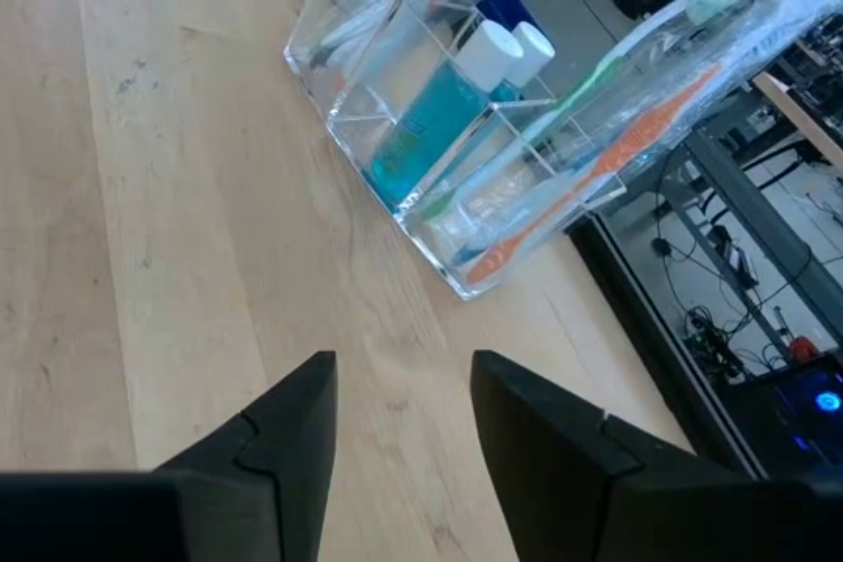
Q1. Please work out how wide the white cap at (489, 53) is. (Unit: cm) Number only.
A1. 2.1

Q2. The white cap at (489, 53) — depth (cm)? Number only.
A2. 21.2

